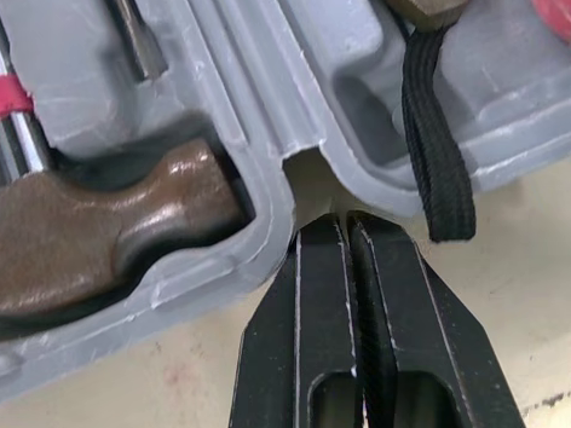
- Please report the distance between the lens and the black strap seen at [428, 140]. In cm, please. Round it.
- 8 cm
- From this vantage point, how far off is the spot at pixel [244, 293] in cm? Round it.
- 8 cm
- What's the range from the camera to the spot at pixel [71, 165] in cm? Round it.
- 10 cm
- How far from the camera would you say the spot at pixel [537, 247] is in cm? Round it.
- 9 cm
- Say the depth of the spot at pixel [142, 36]. In cm, please. Round it.
- 9 cm
- Along the viewing direction, how far away is the spot at pixel [97, 203] in cm? Round it.
- 9 cm
- Next, the distance between the spot at pixel [97, 203] and the black strap seen at [428, 140]. In cm, please. Round it.
- 6 cm
- i need the depth for the spot at pixel [42, 57]
In cm, please. Round it.
- 9 cm
